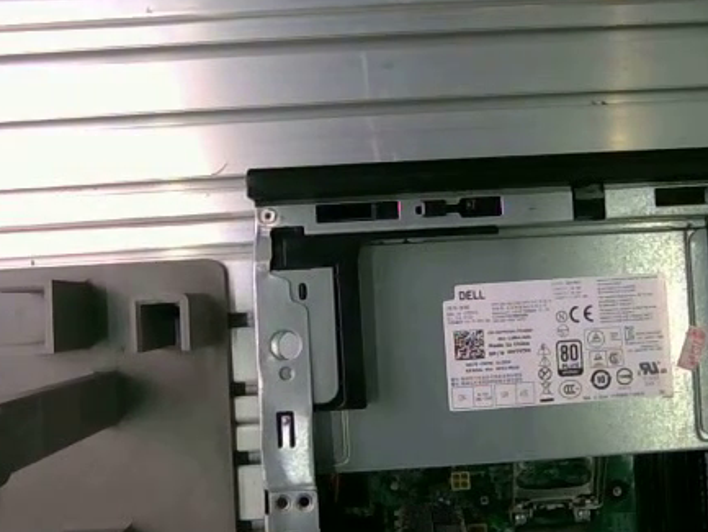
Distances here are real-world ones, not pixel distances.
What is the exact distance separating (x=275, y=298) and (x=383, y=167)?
0.179 feet

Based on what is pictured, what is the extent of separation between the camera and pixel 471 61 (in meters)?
0.38

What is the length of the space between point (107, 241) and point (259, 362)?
0.22 meters

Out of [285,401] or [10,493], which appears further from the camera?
[10,493]

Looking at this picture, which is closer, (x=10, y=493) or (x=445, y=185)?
(x=445, y=185)

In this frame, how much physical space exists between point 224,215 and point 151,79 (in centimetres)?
9.2

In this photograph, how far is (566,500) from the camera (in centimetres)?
34.5

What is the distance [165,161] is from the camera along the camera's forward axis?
38.6cm

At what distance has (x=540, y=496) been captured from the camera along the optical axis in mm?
347

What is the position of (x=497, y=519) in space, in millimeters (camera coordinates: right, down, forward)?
(79, 140, 349)

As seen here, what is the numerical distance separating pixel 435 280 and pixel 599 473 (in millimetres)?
199

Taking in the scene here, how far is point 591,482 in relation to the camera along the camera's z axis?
0.35m

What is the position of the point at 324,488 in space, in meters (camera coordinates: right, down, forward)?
(-0.010, 0.074, 0.214)

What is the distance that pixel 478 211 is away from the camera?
209 millimetres

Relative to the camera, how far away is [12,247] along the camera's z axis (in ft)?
1.27

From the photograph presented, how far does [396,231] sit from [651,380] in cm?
10.1

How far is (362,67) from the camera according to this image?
38.4cm

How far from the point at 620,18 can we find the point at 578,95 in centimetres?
5.4

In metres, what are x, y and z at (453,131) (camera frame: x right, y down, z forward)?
(0.059, -0.079, 0.380)

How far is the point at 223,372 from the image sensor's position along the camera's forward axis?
0.37m

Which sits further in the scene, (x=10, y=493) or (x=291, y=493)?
(x=10, y=493)
